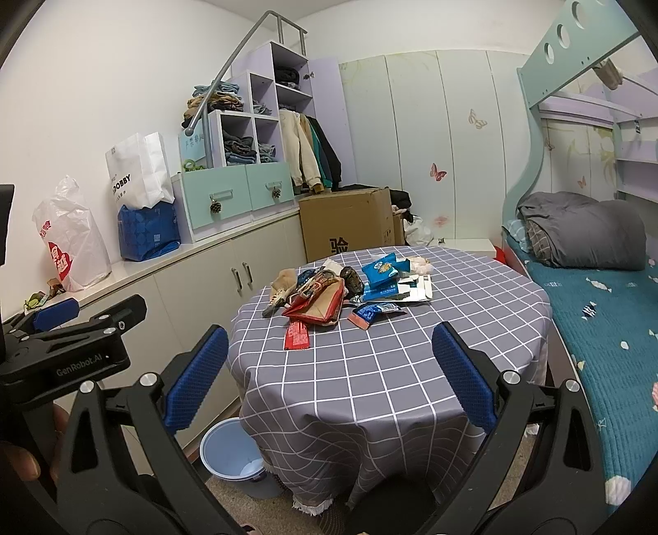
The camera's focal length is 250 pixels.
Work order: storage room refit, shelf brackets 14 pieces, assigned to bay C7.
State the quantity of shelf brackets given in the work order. The work order gives 14 pieces of shelf brackets.
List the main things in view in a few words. Table, packets, cardboard box, bin, bags, cabinets, clothes, bed
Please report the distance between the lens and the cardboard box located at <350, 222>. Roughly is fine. Close to 51 inches.
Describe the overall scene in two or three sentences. A small bedroom has a round table in the middle, covered with a grey checked cloth and holding a pile of packets and small items. Cabinets and open shelves with folded clothes stand on the left, and a bed with a teal cover is on the right. Black gripper jaws with blue pads reach in from the bottom of the view.
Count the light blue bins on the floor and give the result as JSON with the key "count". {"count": 1}
